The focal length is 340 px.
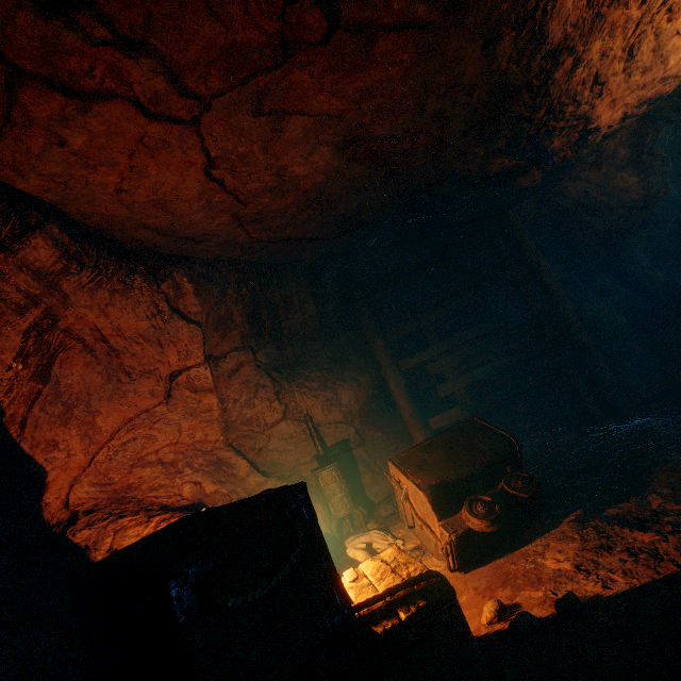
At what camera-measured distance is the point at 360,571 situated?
2.78 meters

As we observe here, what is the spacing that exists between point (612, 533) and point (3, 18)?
6.09 m

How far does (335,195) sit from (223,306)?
2.74 m

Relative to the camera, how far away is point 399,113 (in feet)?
11.7

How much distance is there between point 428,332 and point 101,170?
596 centimetres

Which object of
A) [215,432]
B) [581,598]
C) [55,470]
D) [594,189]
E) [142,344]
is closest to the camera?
[581,598]

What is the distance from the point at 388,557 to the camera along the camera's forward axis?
111 inches

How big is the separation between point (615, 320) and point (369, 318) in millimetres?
5106

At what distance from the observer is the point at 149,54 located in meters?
2.51

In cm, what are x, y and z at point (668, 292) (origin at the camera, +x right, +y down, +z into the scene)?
(726, -107, 753)

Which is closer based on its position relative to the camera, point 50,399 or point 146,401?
point 50,399

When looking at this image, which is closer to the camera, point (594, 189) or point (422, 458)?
point (422, 458)

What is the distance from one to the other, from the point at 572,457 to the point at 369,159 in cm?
530

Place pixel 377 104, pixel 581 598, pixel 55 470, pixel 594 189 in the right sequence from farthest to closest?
pixel 594 189 → pixel 55 470 → pixel 377 104 → pixel 581 598

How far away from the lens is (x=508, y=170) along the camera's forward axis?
17.2ft

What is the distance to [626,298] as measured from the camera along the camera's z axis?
7777mm

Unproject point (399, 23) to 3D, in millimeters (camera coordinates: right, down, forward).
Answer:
(435, -2330, 2506)

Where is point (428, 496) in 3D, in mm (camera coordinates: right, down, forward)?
(971, 1725, 3768)

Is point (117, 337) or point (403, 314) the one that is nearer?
point (117, 337)

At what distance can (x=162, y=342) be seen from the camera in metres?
5.23

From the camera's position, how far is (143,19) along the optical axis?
2316mm

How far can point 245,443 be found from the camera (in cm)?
695

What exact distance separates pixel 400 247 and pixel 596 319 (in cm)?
449
